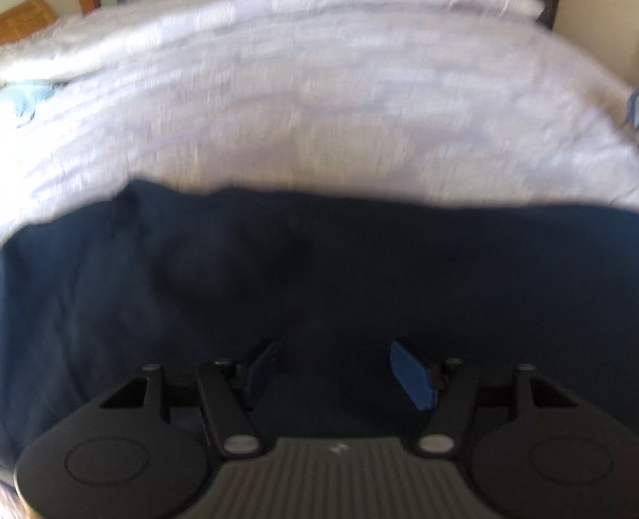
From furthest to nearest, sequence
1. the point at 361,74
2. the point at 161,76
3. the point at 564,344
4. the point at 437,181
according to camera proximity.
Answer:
the point at 161,76
the point at 361,74
the point at 437,181
the point at 564,344

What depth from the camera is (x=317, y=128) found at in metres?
0.305

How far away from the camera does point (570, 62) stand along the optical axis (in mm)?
490

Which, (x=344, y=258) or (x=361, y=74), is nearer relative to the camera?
(x=344, y=258)

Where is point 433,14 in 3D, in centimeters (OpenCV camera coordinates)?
(27.9, -63.3, 63.7)

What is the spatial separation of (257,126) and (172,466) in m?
0.322

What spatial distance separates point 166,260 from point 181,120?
0.838 feet

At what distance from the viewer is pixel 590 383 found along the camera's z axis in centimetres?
10.8

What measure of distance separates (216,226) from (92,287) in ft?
0.303

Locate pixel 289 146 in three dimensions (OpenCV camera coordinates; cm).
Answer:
(-2.8, -10.2, 28.8)

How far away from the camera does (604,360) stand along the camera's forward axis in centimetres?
11.0

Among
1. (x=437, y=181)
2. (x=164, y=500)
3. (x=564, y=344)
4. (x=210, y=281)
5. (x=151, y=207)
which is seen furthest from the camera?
(x=437, y=181)

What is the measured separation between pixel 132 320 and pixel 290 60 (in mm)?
438

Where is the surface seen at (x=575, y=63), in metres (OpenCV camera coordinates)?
(0.585, -0.470, 0.489)

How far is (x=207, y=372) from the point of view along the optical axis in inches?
3.56

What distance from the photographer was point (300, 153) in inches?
11.03

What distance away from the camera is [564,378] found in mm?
113

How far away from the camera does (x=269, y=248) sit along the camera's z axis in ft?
0.564

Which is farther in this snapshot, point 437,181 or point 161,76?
point 161,76

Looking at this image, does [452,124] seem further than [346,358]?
Yes

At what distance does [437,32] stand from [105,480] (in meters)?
0.759

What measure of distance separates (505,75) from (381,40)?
0.224 meters

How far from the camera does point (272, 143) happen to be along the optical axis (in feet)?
0.964
